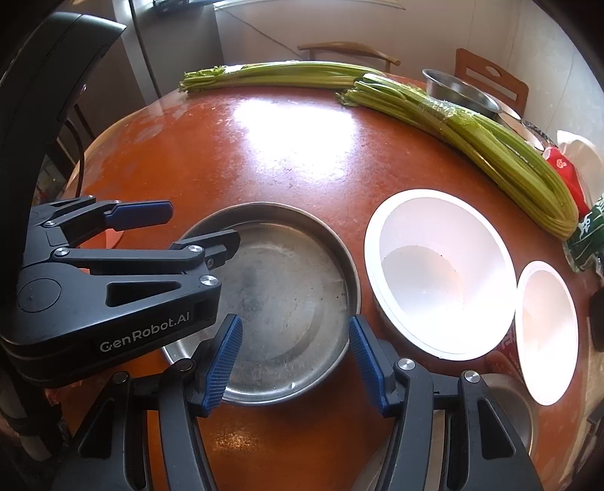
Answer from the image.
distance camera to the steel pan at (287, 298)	0.157 m
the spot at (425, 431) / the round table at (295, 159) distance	0.245 m
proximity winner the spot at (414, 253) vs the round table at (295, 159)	The spot at (414, 253)
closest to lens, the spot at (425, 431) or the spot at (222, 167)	The spot at (425, 431)
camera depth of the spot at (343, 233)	0.184 m
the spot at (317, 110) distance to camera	0.286 m
